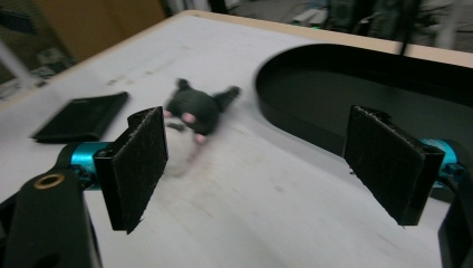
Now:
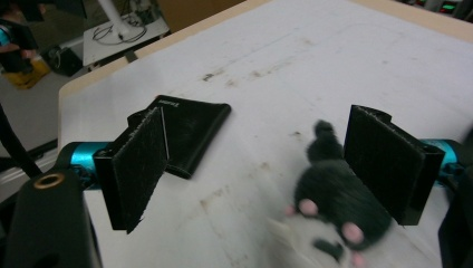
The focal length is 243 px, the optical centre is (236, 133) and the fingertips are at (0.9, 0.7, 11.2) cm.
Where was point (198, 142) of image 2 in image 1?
[104, 116]
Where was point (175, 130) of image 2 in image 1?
[87, 114]
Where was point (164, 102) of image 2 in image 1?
[77, 102]
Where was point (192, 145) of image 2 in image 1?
[99, 120]
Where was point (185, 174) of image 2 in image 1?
[94, 136]
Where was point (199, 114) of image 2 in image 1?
[104, 102]
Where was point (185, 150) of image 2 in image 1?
[94, 123]
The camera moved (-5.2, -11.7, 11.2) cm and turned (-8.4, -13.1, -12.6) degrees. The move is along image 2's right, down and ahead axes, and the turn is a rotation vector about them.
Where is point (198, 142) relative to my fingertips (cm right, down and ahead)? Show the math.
Match in image 1: (104, 116)
Lens distortion: small
Without the rotation = (104, 116) rotated by (8.4, 13.1, 12.6) degrees = (176, 62)
Parallax in y = 62 - 142 = -80 px
Pixels from centre = 62 - 133 = -71 px
Depth = (focal length × move down - pixels from centre × move ahead) / parallax = (243 × (-11.7) - (-71) × 11.2) / (-80) = (-2843.1 - (-795.2)) / (-80) = -2047.9 / (-80) = 25.6 cm
Right of the camera = (x - centre x) × depth / focal length = (198 - 236) × 25.6 / 243 = -4.0 cm
Down from the camera = (y - centre y) × depth / focal length = (142 - 133) × 25.6 / 243 = 0.9 cm
From the fingertips = (right, down, depth) - fingertips = (-4.0, 0.9, 25.6) - (0.9, 0.7, 11.2) = (-4.9, 0.2, 14.4) cm
Is that point where the fingertips would close? no
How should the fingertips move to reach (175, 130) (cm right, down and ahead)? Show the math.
Match in image 1: (87, 114)
Lens distortion: small
Without the rotation = (87, 114) rotated by (8.4, 13.1, 12.6) degrees = (162, 57)
Parallax in y = 57 - 130 = -73 px
Pixels from centre = 57 - 133 = -76 px
Depth = (focal length × move down - pixels from centre × move ahead) / parallax = (243 × (-11.7) - (-76) × 11.2) / (-73) = (-2843.1 - (-851.2)) / (-73) = -1991.9 / (-73) = 27.3 cm
Right of the camera = (x - centre x) × depth / focal length = (175 - 236) × 27.3 / 243 = -6.9 cm
Down from the camera = (y - centre y) × depth / focal length = (130 - 133) × 27.3 / 243 = -0.3 cm
From the fingertips = (right, down, depth) - fingertips = (-6.9, -0.3, 27.3) - (0.9, 0.7, 11.2) = (-7.8, -1.0, 16.1) cm
Is that point where the fingertips would close? no
